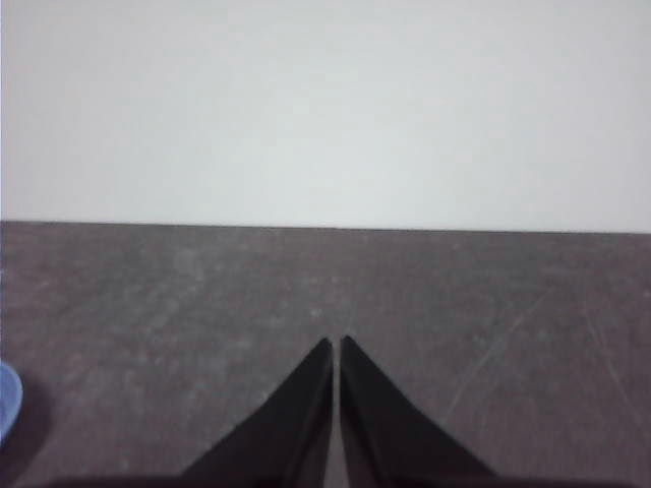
What is the distance between the camera and the point at (257, 70) in inches? Digits only.
26.2
please estimate depth for the point at (628, 411)
I need it in inches. Digits only.
14.2
Camera distance of the point at (531, 120) in inches? Digits only.
26.7
